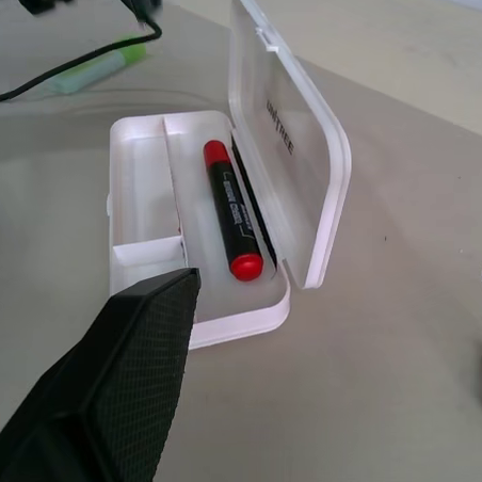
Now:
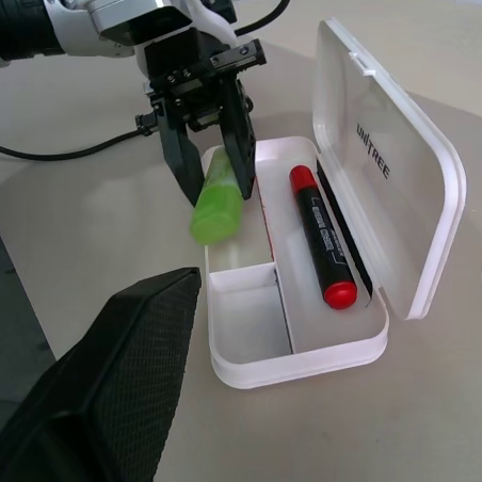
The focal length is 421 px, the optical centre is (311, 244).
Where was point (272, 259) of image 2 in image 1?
[179, 232]
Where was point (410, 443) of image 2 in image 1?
[305, 401]
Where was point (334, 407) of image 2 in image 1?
[235, 373]
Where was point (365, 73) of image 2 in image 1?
[268, 48]
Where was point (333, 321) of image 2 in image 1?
[237, 292]
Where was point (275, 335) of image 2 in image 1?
hidden
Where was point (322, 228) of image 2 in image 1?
[232, 202]
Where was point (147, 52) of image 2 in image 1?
moved
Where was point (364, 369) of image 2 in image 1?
[265, 336]
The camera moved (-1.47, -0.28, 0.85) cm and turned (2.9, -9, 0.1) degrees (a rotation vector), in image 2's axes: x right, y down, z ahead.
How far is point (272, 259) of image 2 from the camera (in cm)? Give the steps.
Same point in image 1: (179, 232)
Lens distortion: small
Without the rotation = (179, 232) rotated by (-2.9, 9, -0.1) degrees = (249, 254)
Parallax in x = 249 − 272 = -23 px
Pixels from centre = 249 − 311 = -62 px
Depth = (focal length × move right − pixels from centre × move ahead) ÷ parallax = (421 × (-1.47) − (-62) × 0.85) ÷ (-23) = (-618.87 − (-52.7)) ÷ (-23) = -566.17 ÷ (-23) = 24.6 cm
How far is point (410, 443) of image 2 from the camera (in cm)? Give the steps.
Same point in image 1: (305, 401)
Lens distortion: small
Without the rotation = (305, 401) rotated by (-2.9, 9, -0.1) degrees = (372, 428)
Parallax in x = 372 − 410 = -38 px
Pixels from centre = 372 − 311 = 61 px
Depth = (focal length × move right − pixels from centre × move ahead) ÷ parallax = (421 × (-1.47) − 61 × 0.85) ÷ (-38) = (-618.87 − 51.85) ÷ (-38) = -670.72 ÷ (-38) = 17.7 cm
